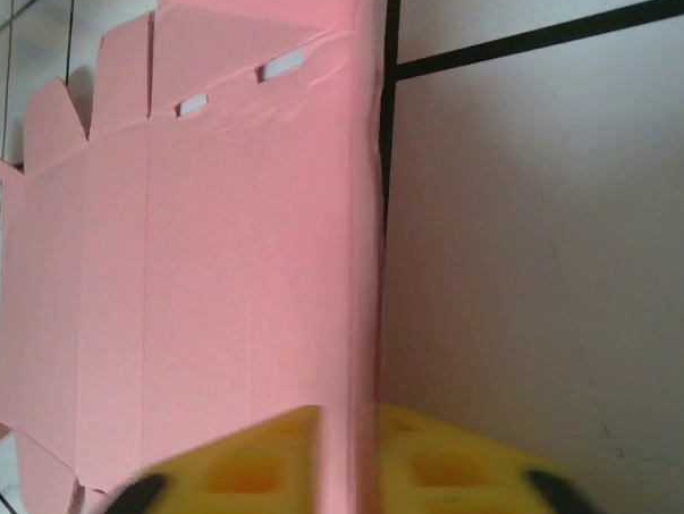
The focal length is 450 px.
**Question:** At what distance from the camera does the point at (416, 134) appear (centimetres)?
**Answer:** 10.3 centimetres

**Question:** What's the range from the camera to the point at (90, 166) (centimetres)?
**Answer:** 19.7 centimetres

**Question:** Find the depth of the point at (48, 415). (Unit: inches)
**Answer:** 8.5 inches

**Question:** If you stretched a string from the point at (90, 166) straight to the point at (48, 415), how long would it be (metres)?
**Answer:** 0.125 metres

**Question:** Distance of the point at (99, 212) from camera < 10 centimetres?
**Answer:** No

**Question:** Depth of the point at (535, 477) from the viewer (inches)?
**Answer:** 2.4 inches

